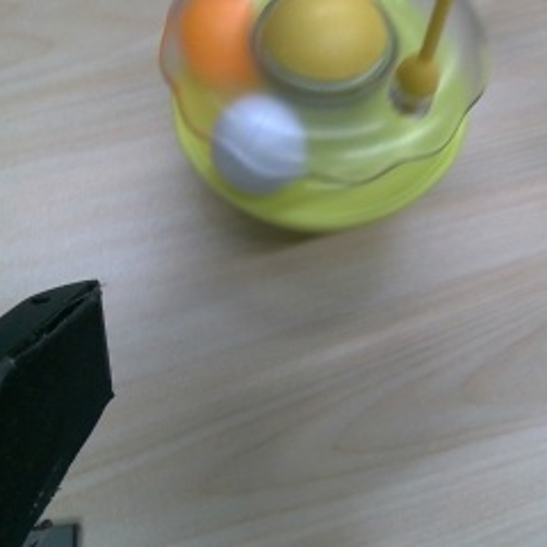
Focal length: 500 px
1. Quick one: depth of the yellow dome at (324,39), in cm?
12.2 cm or so.
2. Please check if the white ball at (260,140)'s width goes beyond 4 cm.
Nope.
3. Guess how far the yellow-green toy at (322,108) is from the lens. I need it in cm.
Roughly 12.0 cm.
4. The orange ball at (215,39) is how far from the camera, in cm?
Around 12.5 cm.
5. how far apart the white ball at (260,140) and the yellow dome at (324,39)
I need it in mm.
Just about 30 mm.
